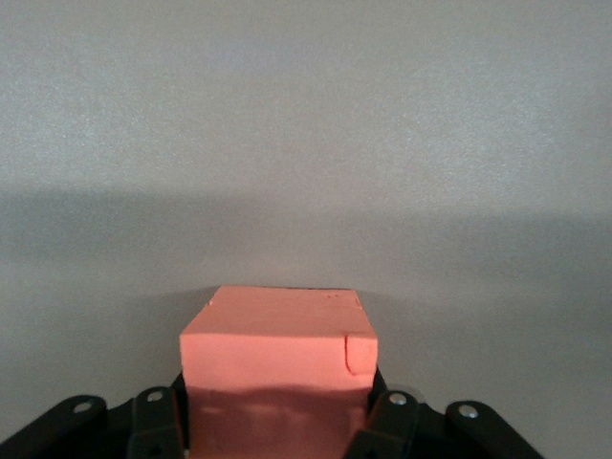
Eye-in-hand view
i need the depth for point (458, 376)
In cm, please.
18.0 centimeters
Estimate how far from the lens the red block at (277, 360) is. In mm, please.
114 millimeters
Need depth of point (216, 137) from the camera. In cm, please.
16.2 centimeters
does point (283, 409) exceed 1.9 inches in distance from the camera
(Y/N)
Y
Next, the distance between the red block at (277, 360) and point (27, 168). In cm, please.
14.1 centimeters
